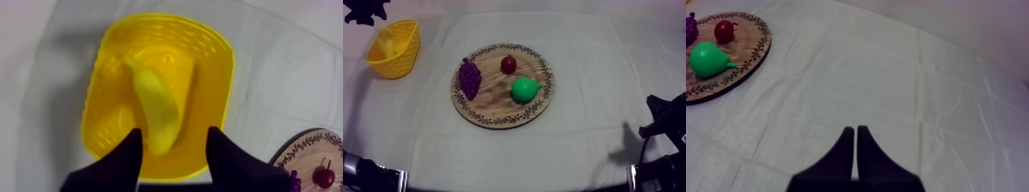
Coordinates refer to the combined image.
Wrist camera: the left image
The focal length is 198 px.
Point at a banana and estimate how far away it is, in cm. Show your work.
Position in the image: (155, 110)
Endpoints: (146, 66), (169, 148)
Apparent size = √((169 - 146)² + (148 - 66)²) = 85 px
Physical size ≈ 16.3 cm
Depth = focal length · physical size / apparent size = 198 · 16.3 / 85 = 38.0 cm
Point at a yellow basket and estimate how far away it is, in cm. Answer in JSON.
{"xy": [214, 66], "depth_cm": 32.0}
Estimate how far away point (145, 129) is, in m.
0.367
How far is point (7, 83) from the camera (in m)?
0.363
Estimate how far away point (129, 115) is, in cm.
36.8
